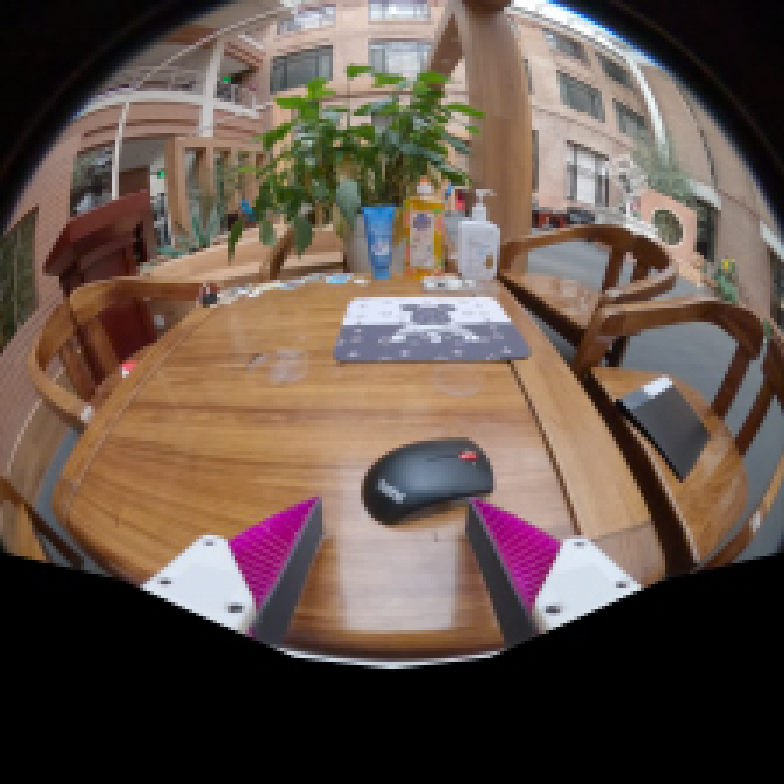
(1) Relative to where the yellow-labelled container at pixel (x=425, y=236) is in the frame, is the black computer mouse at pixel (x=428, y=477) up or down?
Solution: down
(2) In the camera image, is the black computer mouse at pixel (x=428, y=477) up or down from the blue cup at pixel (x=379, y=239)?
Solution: down
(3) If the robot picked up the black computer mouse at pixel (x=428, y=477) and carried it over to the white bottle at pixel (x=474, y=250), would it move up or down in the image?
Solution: up
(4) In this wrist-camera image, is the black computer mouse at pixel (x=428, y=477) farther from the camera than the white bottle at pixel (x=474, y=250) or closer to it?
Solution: closer
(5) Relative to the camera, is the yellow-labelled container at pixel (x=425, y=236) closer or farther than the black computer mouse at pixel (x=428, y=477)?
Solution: farther
